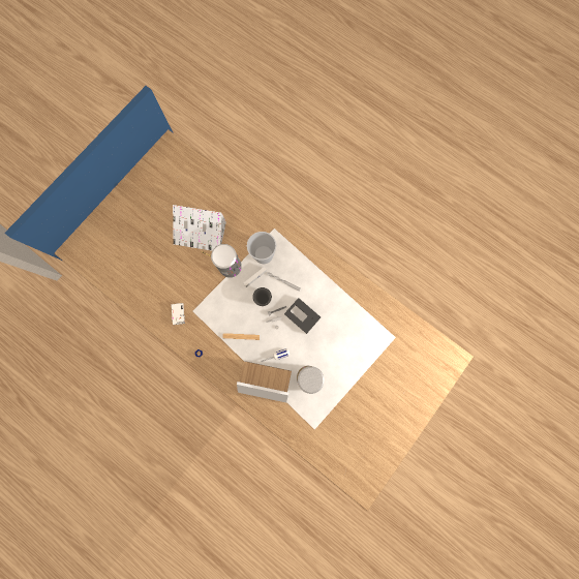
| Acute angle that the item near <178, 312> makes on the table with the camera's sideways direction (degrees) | 83 |
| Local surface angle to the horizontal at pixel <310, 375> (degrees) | 0 |
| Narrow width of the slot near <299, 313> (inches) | 1.0 |
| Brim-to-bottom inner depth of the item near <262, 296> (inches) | 1.5 |
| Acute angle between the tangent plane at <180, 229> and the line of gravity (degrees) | 52 |
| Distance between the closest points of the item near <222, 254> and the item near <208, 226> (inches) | 0.9 |
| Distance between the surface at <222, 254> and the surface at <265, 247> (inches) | 6.5 |
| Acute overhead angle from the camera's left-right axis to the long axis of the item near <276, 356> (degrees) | 19 |
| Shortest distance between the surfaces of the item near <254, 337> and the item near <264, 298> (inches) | 3.2 |
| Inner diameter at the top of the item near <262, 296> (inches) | 1.8 |
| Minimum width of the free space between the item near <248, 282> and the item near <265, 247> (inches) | 0.4 |
